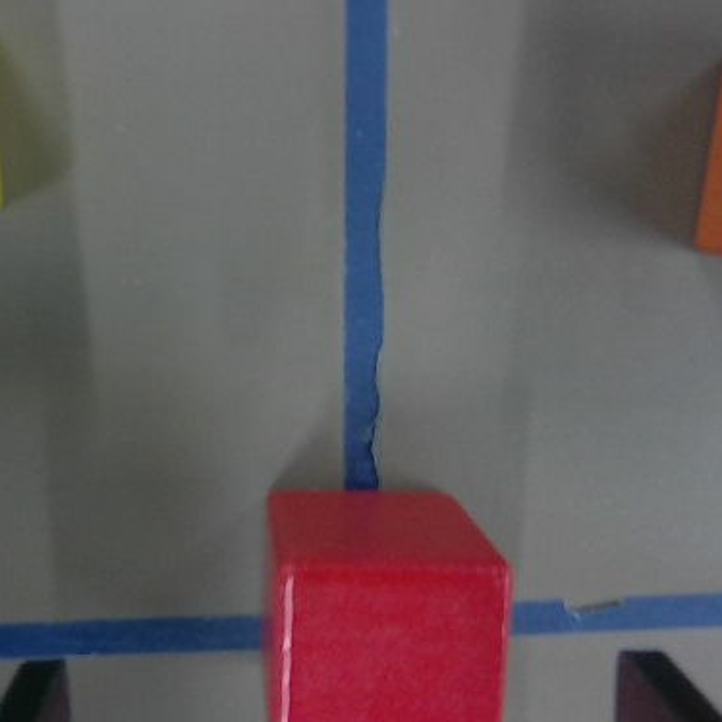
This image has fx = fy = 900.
The red block seen at (390, 587) sits 0.028 m from the gripper's fingertips.
